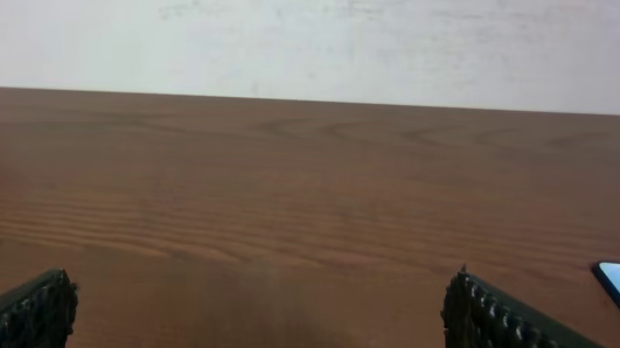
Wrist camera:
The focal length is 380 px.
Input: Suppose you drive the end effector forward by 12 cm. Would you still come up short of the phone?
Output: yes
Input: What's the lateral misalignment of the phone relative to the jaws? Tell me briefly.
Output: About 28.4 cm to the right.
